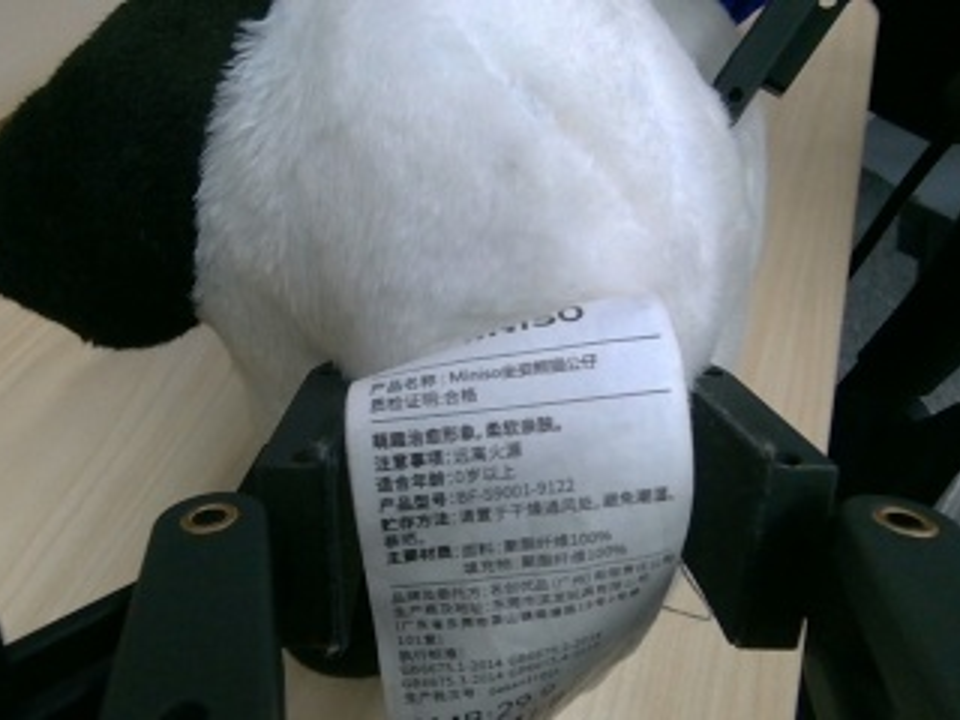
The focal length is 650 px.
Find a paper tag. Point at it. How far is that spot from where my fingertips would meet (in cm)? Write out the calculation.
Where the fingertips would meet: at (515, 397), depth ≈ 11.2 cm
Paper tag: at (520, 436), depth ≈ 7.4 cm
Ahead = object depth - fingertip depth = 7.4 - 11.2 = -3.8 cm
Right of the fingertips ≈ -0.3 cm
Down from the fingertips ≈ 0.2 cm
Total distance = √(ahead² + right² + down²) = √((-3.8)² + (-0.3)² + 0.2²) = 3.8 cm
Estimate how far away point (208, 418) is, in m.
0.209
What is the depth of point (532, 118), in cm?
8.3
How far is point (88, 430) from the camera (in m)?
0.200
